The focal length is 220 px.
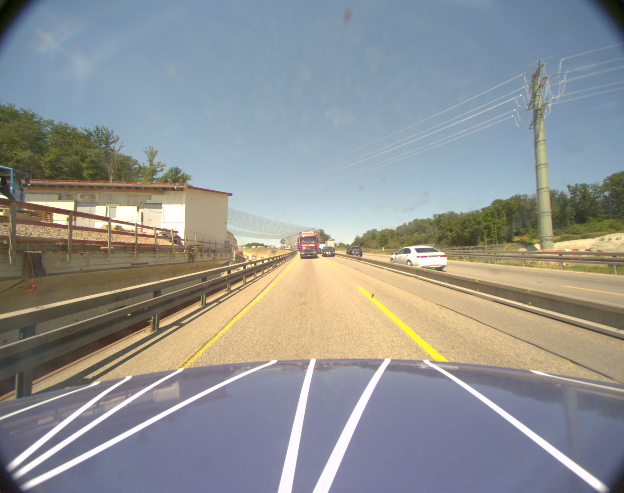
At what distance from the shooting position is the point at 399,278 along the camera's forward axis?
419 inches

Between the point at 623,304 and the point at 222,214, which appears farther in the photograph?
the point at 222,214

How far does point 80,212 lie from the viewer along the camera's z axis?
1723cm

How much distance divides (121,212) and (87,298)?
967 centimetres

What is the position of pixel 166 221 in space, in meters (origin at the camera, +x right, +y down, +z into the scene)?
(-11.38, -1.92, 17.35)

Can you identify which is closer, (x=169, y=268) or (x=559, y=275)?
(x=559, y=275)

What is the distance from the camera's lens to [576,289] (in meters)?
7.06

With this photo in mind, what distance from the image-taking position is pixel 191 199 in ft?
61.1

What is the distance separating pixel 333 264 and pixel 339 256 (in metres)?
14.3

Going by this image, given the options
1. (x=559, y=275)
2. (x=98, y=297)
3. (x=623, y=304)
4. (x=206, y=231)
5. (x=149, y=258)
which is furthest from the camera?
(x=206, y=231)

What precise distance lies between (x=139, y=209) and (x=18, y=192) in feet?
20.5

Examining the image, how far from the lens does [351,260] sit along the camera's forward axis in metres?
24.6

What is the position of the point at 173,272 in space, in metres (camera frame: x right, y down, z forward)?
(-10.43, 1.96, 16.62)

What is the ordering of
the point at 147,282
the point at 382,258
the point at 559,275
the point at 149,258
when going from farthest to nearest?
1. the point at 382,258
2. the point at 147,282
3. the point at 149,258
4. the point at 559,275

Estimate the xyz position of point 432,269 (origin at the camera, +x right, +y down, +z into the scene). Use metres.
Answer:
(5.73, 1.09, 10.38)

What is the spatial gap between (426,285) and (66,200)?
84.1 feet

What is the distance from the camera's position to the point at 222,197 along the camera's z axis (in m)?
25.9

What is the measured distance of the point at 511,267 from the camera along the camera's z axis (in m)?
13.0

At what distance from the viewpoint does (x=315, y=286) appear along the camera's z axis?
31.0ft

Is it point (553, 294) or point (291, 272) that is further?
point (291, 272)

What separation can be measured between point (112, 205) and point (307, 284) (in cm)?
1780

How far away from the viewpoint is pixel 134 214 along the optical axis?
1726 cm

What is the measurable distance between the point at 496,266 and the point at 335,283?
37.7 feet
